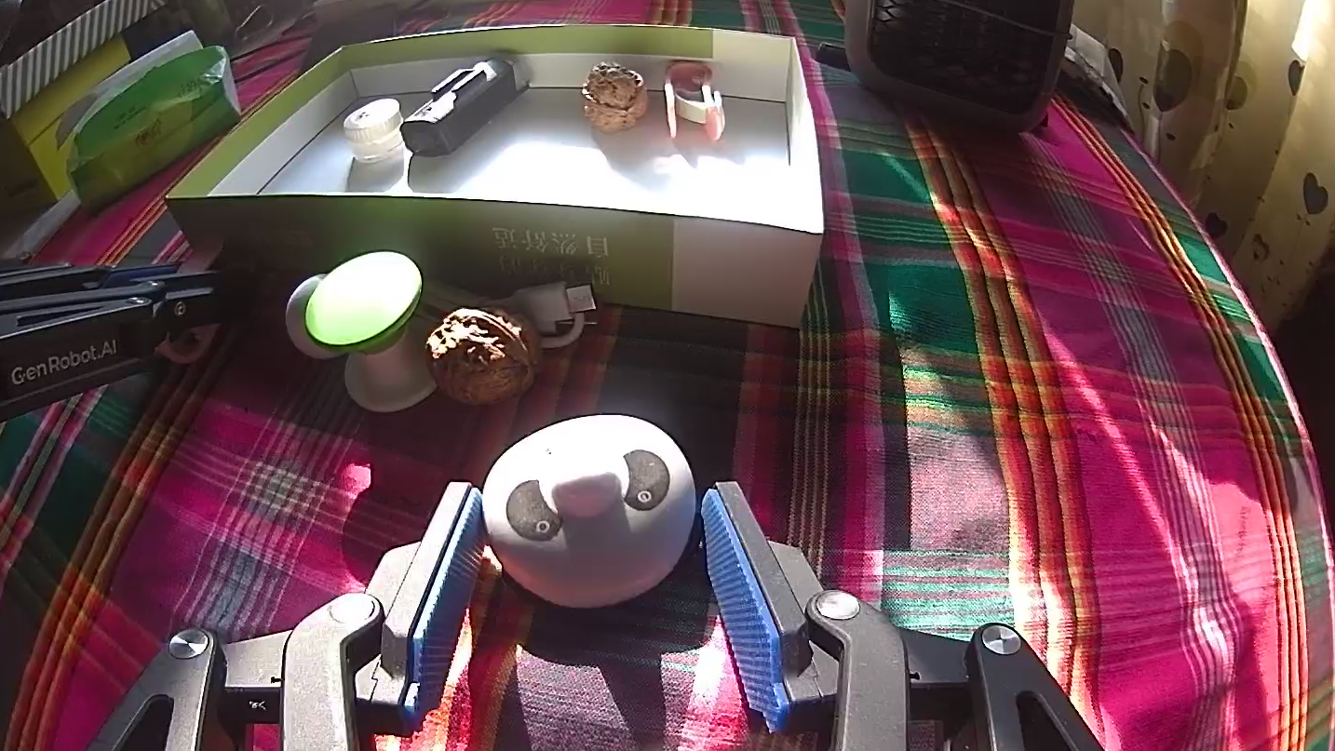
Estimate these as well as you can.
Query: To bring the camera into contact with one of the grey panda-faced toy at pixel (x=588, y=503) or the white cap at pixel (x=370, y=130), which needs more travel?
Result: The white cap
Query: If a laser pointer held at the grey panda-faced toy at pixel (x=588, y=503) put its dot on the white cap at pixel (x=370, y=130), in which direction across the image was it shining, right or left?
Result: Left
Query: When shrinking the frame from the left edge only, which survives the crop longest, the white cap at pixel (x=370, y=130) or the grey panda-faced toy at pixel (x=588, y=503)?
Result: The grey panda-faced toy
